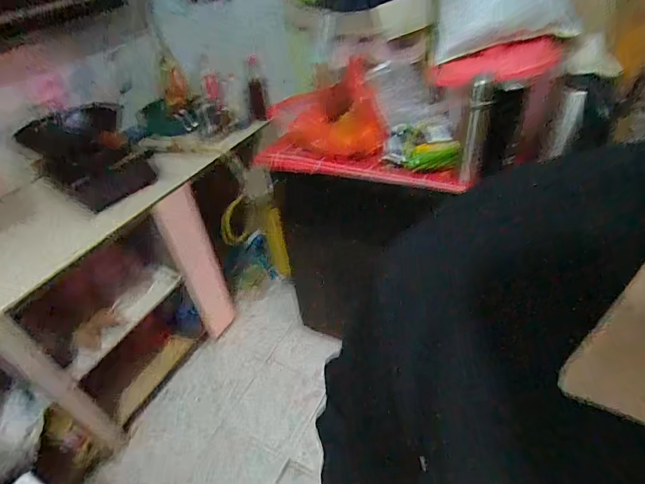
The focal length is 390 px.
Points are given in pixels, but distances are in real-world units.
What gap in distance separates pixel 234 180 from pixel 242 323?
26.39 inches

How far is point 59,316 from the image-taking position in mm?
1193

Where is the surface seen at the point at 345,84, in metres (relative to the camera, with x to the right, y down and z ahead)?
(0.061, -0.417, 1.029)

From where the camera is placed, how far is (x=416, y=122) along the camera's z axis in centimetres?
104.1

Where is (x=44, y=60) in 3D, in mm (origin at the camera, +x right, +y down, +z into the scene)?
(-764, -499, 1067)

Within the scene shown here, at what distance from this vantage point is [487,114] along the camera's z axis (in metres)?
0.858

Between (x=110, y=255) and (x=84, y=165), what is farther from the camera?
(x=84, y=165)

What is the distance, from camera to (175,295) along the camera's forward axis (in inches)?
59.47

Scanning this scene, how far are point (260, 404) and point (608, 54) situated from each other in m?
1.510

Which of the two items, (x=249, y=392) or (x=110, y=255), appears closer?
(x=110, y=255)

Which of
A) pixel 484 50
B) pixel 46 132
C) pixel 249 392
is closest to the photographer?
pixel 484 50

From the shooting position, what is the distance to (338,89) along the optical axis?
3.416 ft

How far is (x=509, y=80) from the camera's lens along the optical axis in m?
0.855

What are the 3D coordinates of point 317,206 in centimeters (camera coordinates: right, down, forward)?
(-1.7, -13.0, 142.1)

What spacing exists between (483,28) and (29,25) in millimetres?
1094

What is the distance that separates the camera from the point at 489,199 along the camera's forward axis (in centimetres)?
99.7

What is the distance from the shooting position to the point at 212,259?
160.3 cm

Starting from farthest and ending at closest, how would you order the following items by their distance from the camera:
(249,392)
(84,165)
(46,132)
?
1. (249,392)
2. (84,165)
3. (46,132)

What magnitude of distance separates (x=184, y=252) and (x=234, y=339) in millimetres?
491

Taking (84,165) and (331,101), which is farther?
(84,165)

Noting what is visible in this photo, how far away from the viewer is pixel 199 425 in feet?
4.714

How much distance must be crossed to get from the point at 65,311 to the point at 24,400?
10.23 inches

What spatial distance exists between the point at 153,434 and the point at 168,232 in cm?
73.4
